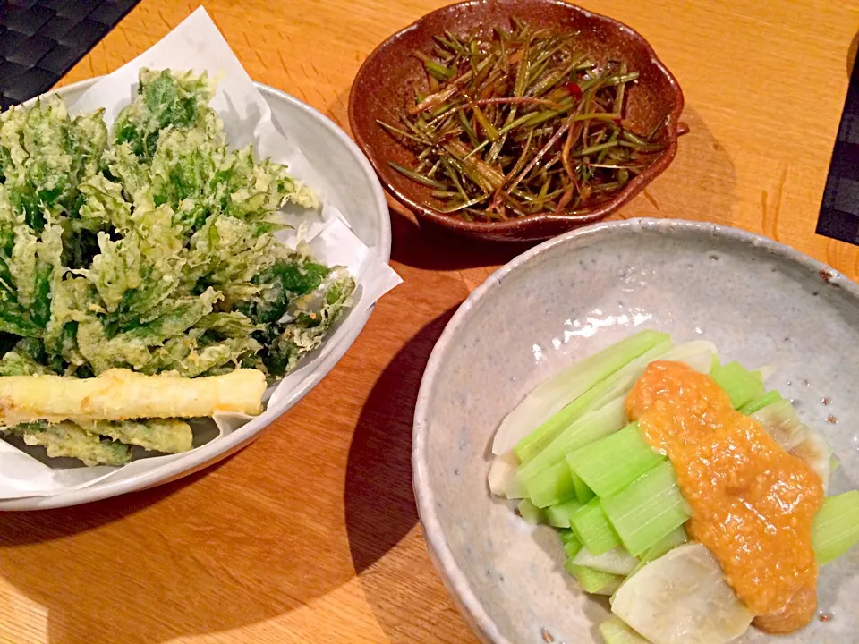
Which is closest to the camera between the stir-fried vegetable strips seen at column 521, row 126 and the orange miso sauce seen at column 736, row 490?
the orange miso sauce

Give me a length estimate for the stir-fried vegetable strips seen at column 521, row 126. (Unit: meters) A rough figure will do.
0.11m

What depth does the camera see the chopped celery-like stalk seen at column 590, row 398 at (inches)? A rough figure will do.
11in

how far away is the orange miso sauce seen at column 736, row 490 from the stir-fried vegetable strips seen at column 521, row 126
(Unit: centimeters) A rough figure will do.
16cm

